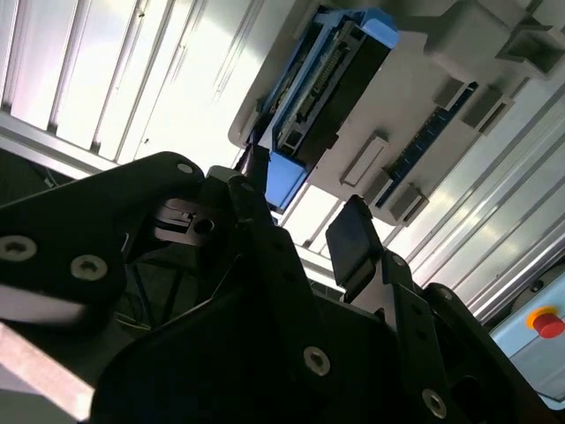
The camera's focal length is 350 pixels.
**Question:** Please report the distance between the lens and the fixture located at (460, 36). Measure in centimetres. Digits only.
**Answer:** 16.3

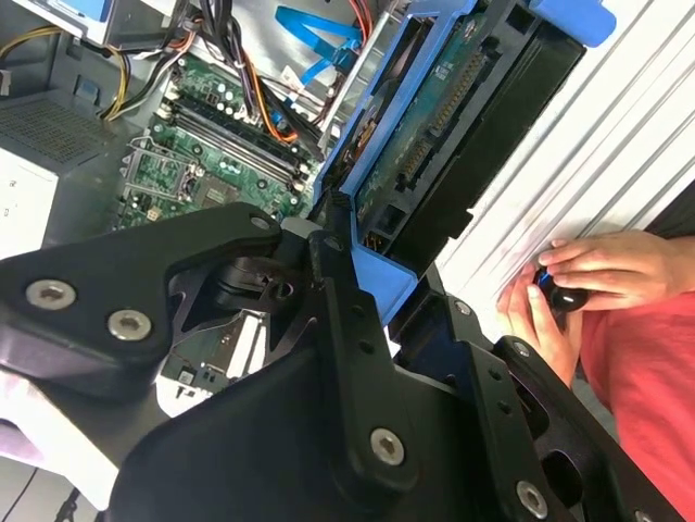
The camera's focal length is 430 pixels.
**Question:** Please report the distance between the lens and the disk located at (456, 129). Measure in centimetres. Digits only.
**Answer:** 11.5

